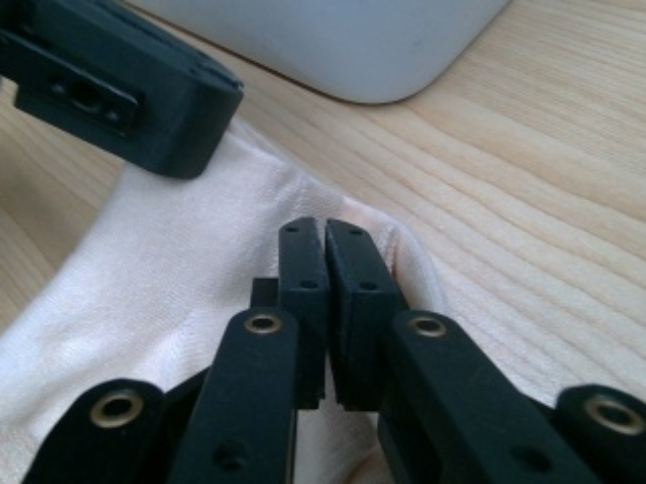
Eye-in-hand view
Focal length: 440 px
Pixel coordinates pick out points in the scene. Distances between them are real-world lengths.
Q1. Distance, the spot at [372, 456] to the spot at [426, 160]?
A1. That's roughly 9.7 cm.

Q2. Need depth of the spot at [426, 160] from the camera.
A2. The camera is 15.0 cm from the spot at [426, 160].

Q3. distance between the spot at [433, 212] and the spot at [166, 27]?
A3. ~14.7 cm

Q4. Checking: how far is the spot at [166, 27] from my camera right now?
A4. Its depth is about 19.2 cm.

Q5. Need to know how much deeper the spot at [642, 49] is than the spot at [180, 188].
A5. Just about 8.4 cm.

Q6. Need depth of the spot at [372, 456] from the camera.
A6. About 8.6 cm from the camera.

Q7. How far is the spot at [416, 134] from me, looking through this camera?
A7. Roughly 15.6 cm from the viewpoint.

